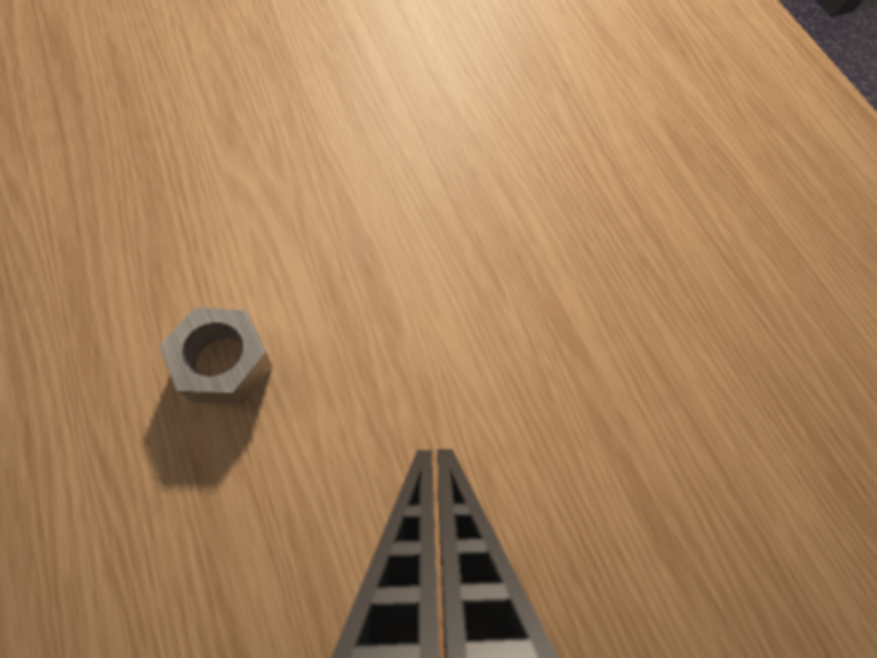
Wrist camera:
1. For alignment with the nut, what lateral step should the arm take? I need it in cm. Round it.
7 cm left, roughly.
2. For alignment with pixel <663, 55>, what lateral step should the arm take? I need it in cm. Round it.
12 cm right, roughly.
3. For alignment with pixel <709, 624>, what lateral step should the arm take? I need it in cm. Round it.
8 cm right, roughly.
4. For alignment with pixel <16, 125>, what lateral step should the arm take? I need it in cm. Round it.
15 cm left, roughly.
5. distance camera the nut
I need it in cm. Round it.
The depth is 15 cm.
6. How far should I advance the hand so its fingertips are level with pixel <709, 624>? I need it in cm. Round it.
Pixel <709, 624>: 1 cm.
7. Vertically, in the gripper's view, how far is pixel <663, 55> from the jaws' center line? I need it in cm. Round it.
You need 11 cm up.
